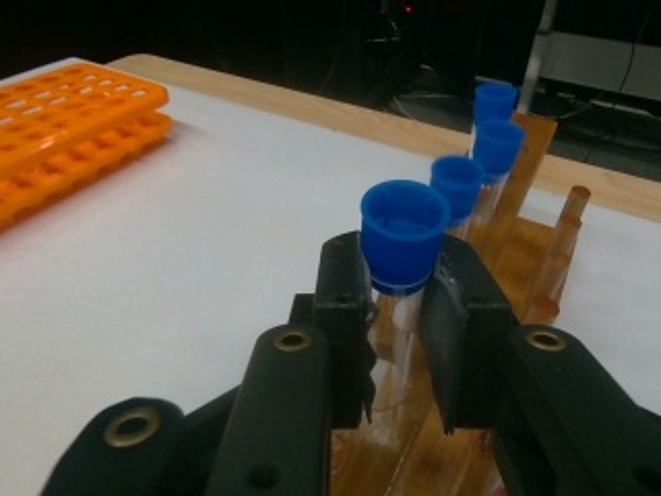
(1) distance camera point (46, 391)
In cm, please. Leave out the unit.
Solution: 22.5
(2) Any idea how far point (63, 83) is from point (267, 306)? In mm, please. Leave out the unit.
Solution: 299
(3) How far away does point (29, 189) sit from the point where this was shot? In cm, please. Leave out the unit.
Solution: 32.4
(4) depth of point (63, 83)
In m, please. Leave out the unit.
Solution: 0.399
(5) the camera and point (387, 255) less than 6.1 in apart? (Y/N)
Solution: Y
